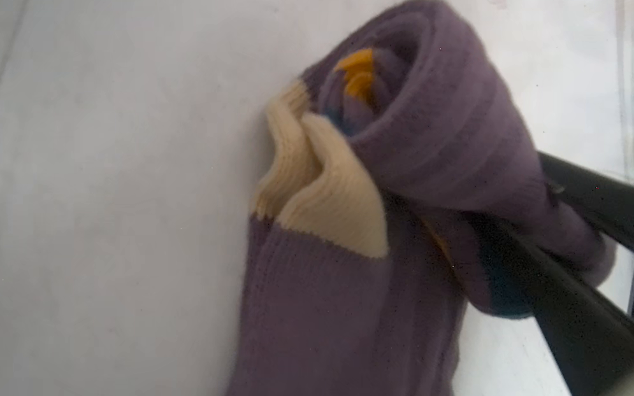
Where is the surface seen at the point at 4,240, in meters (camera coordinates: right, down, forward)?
(-0.055, 0.007, 0.069)

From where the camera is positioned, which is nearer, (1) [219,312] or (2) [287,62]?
(1) [219,312]

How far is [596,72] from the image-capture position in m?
0.314

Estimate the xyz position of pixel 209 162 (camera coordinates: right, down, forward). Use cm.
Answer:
(-2.6, -0.7, 10.0)

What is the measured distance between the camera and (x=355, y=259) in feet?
0.364

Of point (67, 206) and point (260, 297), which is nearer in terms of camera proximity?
point (67, 206)

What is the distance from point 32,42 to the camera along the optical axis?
0.078 metres

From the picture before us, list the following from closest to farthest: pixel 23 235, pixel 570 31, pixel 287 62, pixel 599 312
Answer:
pixel 23 235, pixel 599 312, pixel 287 62, pixel 570 31

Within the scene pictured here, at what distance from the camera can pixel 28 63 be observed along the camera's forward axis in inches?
3.02

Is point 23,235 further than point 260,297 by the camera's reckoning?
No

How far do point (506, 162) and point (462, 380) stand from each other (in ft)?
0.301

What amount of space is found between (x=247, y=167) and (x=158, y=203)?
0.026 meters

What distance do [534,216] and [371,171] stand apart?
0.146 feet

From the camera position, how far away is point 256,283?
3.90 inches

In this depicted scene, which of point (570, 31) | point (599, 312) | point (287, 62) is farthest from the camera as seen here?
point (570, 31)

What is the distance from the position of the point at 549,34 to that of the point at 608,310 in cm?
20.3

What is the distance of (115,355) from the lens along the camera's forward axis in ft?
0.258

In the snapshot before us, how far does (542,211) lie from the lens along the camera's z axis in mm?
111

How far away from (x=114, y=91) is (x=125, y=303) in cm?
4.1

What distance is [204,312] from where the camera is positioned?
93 mm

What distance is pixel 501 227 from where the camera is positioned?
0.117 metres

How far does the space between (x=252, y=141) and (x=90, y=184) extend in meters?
0.041

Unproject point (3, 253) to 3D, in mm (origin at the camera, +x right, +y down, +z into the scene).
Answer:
(-55, 9, 69)
